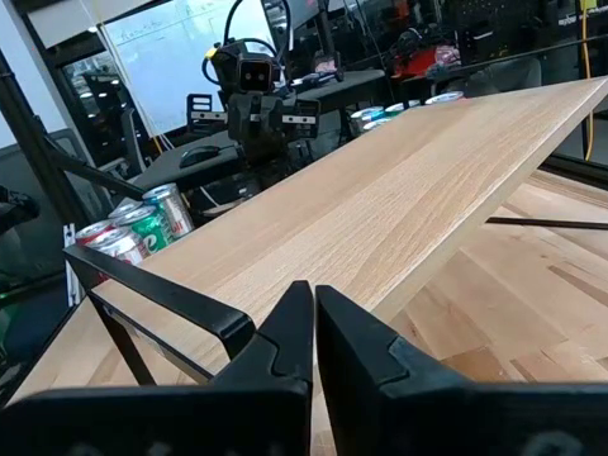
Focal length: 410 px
[request] What's the spatial distance between point (498, 326) and point (341, 217)?
A. 12 cm
B. 39 cm
C. 26 cm
D. 18 cm
[reply] D
[request] Depth reading at point (341, 217)?
A. 25 cm
B. 65 cm
C. 104 cm
D. 41 cm
[reply] A
[request] hey which is further back, point (498, 326) or point (411, 308)
A. point (411, 308)
B. point (498, 326)
[reply] A
[request] Please estimate how far point (394, 251) lies from point (360, 310).
A. 19 cm
B. 11 cm
[reply] B
[request] point (255, 161) vs point (394, 251), which is further away
A. point (394, 251)
B. point (255, 161)
[reply] B
[request] What's the depth of point (551, 226) in this frame?
A. 95 cm
B. 45 cm
[reply] B
